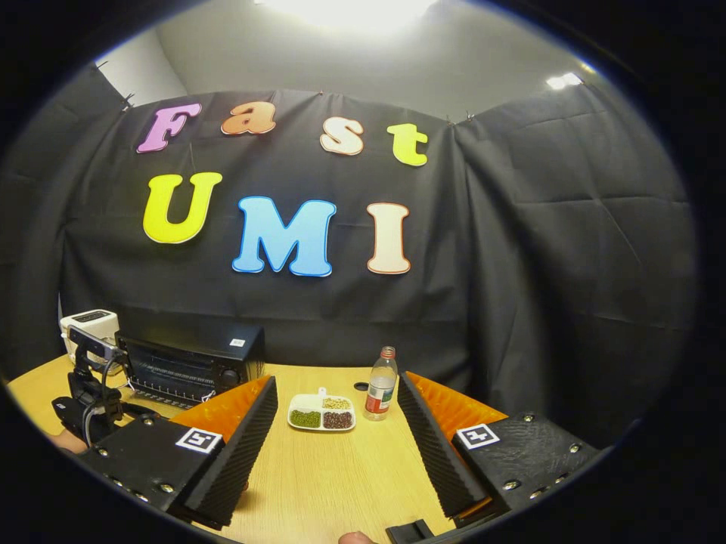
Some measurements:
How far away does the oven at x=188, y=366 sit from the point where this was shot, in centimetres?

46.8

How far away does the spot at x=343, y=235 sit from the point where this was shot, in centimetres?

83.7

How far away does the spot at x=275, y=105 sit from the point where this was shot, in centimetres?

78.4

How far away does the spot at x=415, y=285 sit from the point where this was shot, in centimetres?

89.5

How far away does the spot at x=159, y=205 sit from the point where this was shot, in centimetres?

63.8

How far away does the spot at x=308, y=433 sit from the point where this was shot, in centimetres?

38.7

